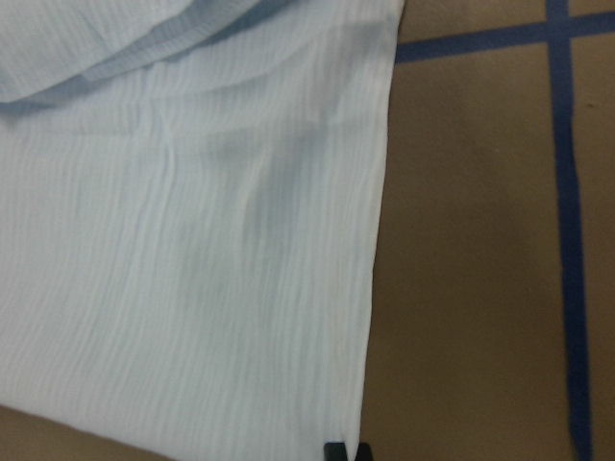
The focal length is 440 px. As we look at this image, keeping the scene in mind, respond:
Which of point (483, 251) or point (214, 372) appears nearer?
point (483, 251)

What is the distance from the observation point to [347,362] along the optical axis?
0.215 metres

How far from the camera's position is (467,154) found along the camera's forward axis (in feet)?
0.712

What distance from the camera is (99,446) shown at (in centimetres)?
26.0

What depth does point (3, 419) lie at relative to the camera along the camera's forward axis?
276 millimetres

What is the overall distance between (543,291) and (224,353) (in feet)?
0.535

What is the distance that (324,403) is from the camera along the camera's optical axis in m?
0.213

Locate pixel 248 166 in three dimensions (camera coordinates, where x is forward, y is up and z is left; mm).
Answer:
(236, 33, 32)

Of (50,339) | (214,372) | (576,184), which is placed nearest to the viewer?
(576,184)

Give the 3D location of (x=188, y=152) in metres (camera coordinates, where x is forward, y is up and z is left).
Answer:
(0.246, 0.043, 0.066)

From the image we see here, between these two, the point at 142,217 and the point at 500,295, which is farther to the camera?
the point at 142,217

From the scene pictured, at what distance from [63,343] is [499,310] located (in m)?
0.245

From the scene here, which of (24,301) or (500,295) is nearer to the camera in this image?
(500,295)

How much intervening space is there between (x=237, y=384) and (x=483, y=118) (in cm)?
18.3

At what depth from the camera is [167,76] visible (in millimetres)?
250

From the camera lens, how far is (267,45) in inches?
9.28

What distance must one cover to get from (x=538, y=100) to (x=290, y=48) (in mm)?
125

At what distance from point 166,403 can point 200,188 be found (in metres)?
0.120

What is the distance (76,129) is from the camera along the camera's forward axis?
0.265m

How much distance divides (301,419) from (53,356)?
0.158m

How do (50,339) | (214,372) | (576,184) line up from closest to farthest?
(576,184)
(214,372)
(50,339)

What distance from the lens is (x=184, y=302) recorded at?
0.811ft

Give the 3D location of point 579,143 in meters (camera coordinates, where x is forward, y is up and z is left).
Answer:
(0.206, 0.040, -0.126)
